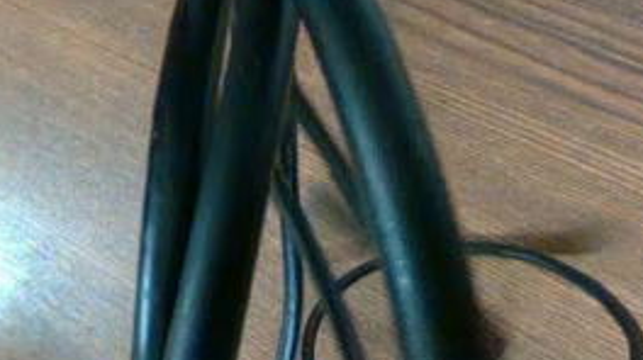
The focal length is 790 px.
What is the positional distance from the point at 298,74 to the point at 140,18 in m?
0.106

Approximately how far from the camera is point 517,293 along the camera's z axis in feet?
1.124

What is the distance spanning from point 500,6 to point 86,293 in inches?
9.70

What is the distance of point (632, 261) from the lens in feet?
1.094

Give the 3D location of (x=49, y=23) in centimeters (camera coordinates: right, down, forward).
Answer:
(-16.4, -9.6, 45.9)

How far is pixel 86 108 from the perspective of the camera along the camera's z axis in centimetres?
43.5

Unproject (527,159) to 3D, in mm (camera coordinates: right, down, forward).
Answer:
(84, -8, 355)

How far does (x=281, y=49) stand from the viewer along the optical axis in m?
0.067

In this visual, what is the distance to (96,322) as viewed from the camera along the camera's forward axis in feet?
1.309

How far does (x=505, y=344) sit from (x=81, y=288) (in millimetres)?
211

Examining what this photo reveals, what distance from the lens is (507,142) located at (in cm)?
35.9

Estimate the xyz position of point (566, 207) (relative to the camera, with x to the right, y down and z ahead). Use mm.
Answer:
(96, 12, 345)

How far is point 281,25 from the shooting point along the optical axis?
0.066 metres

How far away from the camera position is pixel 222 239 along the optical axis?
0.220 ft

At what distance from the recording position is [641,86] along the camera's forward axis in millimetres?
349
